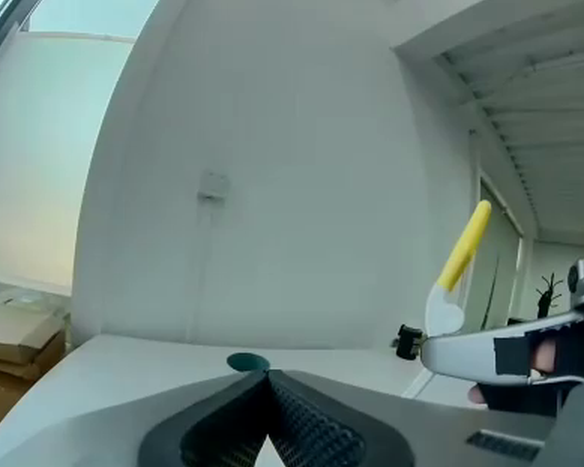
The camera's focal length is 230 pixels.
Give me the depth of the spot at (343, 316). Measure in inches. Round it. 35 in from the camera.
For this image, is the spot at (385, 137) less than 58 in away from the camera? yes
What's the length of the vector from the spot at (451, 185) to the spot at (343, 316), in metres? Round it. I'd say 1.16 m.
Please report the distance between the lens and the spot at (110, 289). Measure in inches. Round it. That's 20 in.
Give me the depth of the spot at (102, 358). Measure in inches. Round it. About 15 in from the camera.
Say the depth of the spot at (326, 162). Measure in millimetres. Depth: 849 mm.
